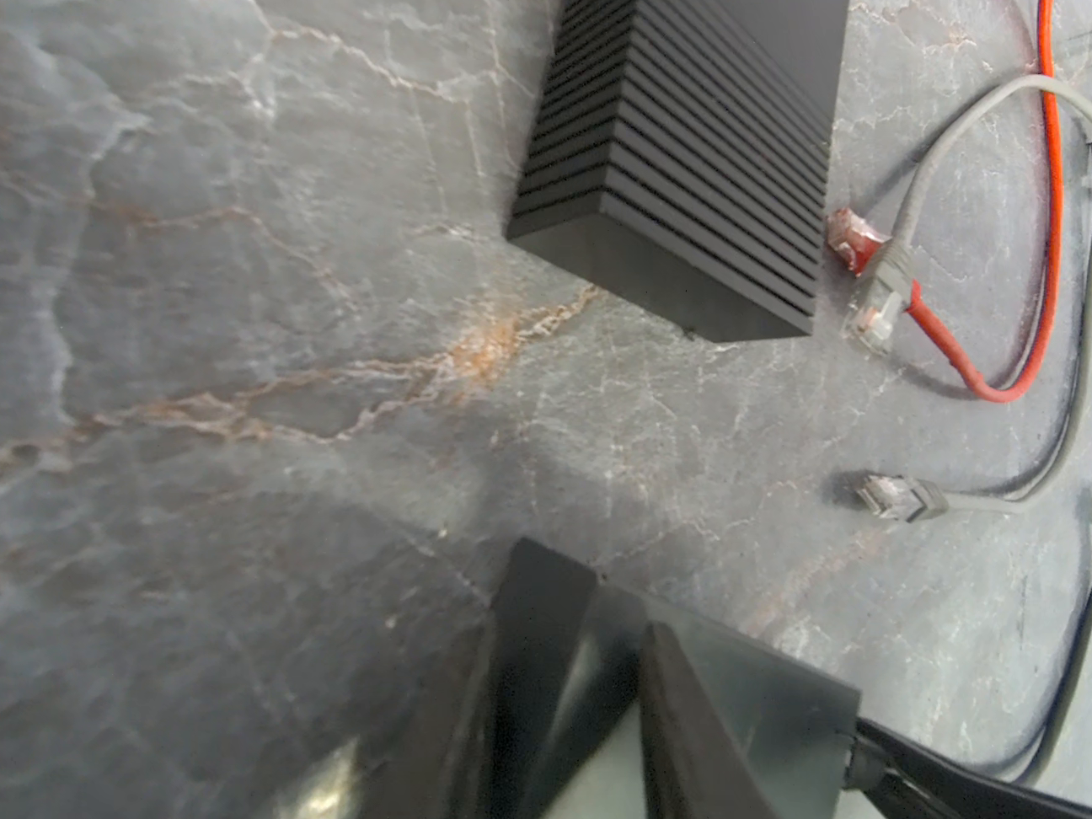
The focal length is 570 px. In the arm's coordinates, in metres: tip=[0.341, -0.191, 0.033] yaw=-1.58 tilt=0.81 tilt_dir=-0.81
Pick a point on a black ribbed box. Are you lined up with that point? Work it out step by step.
Black ribbed box: pixel (671, 190)
Going straight down, the gripper lands at: (550, 667)
Gap right in the image ≈ 0.017 m
Gap up in the image ≈ 0.076 m
Image right, in the arm's axes = (cos(yaw), sin(yaw)) = (cos(-1.58), sin(-1.58)) = (-0.009, -1.000)
Image up, in the arm's axes = (-sin(yaw), cos(yaw)) = (1.000, -0.009)
Move = gap right × image right + gap up × image up = 0.017 × (-0.009, -1.000) + 0.076 × (1.000, -0.009) = (0.076, -0.018) m
Goal = tip + move = (0.341, -0.191) + (0.076, -0.018) = (0.417, -0.209) m
Distance to move = √(0.076² + (-0.018)²) = 0.078 m
Lined up (within 0.02 m)? 0.078 ≥ 0.02, so no
